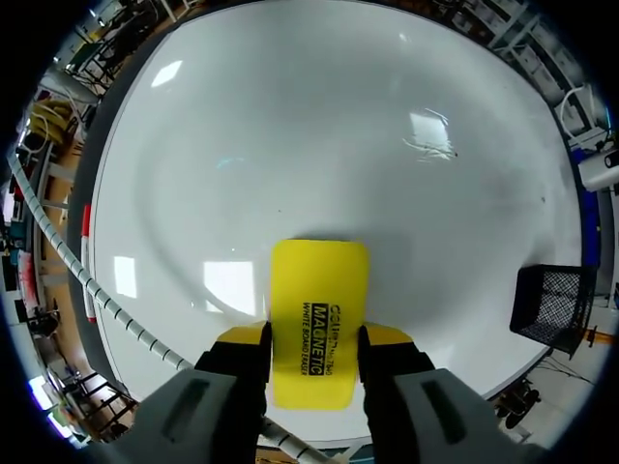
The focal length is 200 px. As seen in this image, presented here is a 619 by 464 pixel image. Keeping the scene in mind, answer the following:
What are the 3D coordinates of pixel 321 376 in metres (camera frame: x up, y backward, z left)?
(-0.075, -0.091, -0.004)

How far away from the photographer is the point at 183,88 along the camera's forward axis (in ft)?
0.432

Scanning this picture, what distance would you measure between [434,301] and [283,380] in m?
0.115

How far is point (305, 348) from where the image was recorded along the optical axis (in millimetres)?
92

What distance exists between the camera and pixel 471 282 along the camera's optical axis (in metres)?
0.126

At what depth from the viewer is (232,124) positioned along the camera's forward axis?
0.130 meters

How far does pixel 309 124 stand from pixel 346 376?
0.163 meters

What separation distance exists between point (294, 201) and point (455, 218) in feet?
0.394

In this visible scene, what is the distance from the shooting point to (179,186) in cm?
12.6

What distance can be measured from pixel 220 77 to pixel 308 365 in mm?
237

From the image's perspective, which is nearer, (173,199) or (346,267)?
(346,267)

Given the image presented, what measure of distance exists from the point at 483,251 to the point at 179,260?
0.240 meters

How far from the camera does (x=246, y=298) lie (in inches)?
4.86

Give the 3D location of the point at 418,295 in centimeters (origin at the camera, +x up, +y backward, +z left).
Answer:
(-4.1, -12.5, -7.2)

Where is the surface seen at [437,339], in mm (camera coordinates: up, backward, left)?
(-81, -124, -97)

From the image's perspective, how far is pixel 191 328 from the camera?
0.121m

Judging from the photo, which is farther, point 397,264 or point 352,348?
point 397,264

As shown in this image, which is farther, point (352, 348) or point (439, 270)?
point (439, 270)

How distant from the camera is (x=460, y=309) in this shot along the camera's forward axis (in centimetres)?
12.5

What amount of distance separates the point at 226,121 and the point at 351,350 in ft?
0.579

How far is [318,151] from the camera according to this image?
12.9cm
